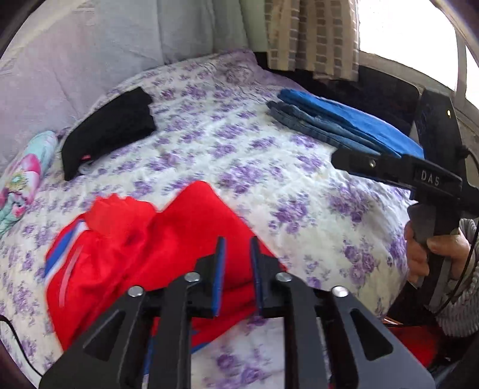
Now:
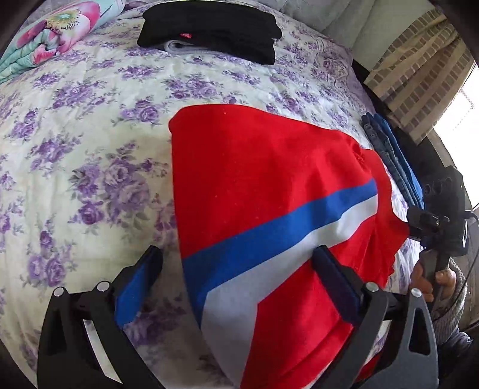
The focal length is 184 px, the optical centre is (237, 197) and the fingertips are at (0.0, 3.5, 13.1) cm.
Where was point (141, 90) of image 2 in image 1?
[71, 219]
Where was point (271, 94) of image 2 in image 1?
[146, 166]
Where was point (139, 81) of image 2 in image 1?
[69, 212]
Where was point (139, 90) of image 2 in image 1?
[70, 220]
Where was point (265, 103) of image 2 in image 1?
[136, 181]
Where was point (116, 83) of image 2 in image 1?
[60, 220]
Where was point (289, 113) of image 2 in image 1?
[158, 173]
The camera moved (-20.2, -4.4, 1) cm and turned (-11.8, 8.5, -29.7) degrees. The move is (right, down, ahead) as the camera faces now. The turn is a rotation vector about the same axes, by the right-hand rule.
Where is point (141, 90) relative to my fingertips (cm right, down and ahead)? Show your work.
In image 1: (71, 219)
Lens distortion: too large to triangulate
Estimated depth ≈ 16.8 cm
Right of the camera ≈ -11.2 cm
Down from the camera ≈ -12.5 cm
Offset = (right, down, depth) - fingertips = (-11.2, -12.5, 16.8) - (0.0, 3.5, 13.1) = (-11.2, -16.0, 3.7) cm
Between the fingers? no
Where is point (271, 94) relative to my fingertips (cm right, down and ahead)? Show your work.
In image 1: (146, 166)
Lens distortion: too large to triangulate
Estimated depth ≈ 25.6 cm
Right of the camera ≈ 5.4 cm
Down from the camera ≈ -16.3 cm
Offset = (right, down, depth) - fingertips = (5.4, -16.3, 25.6) - (0.0, 3.5, 13.1) = (5.4, -19.8, 12.5) cm
Between the fingers? no
